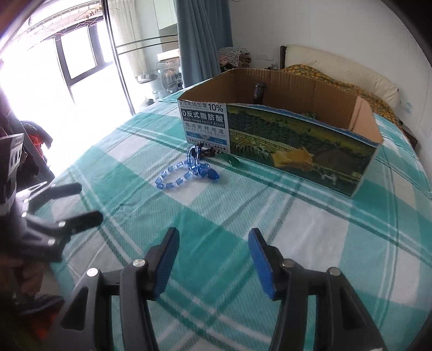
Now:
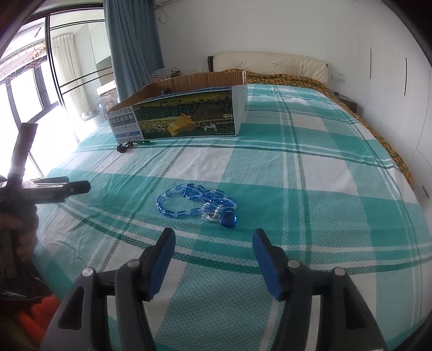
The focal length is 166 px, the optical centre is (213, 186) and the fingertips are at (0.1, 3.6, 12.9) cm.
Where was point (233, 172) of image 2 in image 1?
[346, 266]
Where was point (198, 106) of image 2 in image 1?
[330, 149]
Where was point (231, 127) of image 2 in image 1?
[352, 187]
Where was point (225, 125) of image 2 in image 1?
[347, 182]
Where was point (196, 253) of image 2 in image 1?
out of view
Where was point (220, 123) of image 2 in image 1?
[343, 178]
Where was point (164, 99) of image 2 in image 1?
[285, 117]
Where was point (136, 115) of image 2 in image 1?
[230, 120]
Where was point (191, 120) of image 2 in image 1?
[310, 160]
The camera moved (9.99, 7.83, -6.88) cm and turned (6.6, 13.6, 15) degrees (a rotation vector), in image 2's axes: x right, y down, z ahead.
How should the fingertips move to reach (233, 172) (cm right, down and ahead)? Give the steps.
Same point in image 1: (346, 266)
Lens distortion: too large to triangulate
Depth ≈ 20.3 cm
Right of the camera = (x - centre x) × depth / focal length = (233 - 213) × 20.3 / 166 = 2.4 cm
Down from the camera = (y - centre y) × depth / focal length = (172 - 186) × 20.3 / 166 = -1.7 cm
Offset = (right, down, depth) - fingertips = (2.4, -1.7, 20.3) - (0.1, 3.6, 12.9) = (2.3, -5.3, 7.4) cm
Between the fingers? no
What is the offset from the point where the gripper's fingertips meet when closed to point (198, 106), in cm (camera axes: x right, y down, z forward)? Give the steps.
Same point in image 1: (330, 149)
Lens distortion: too large to triangulate
Depth ≈ 24.2 cm
Right of the camera ≈ -2.3 cm
Down from the camera ≈ -12.7 cm
Offset = (right, down, depth) - fingertips = (-2.3, -12.7, 24.2) - (0.1, 3.6, 12.9) = (-2.4, -16.3, 11.3) cm
Between the fingers? no
